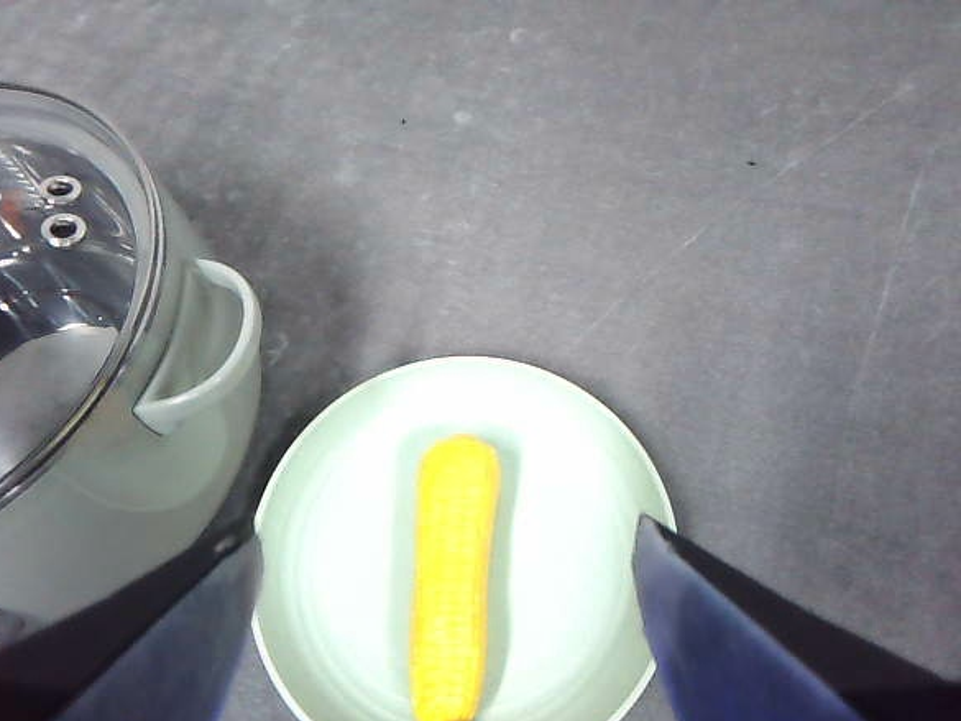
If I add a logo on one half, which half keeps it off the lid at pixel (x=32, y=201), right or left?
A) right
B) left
A
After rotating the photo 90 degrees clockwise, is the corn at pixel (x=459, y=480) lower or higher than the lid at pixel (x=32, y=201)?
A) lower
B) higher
A
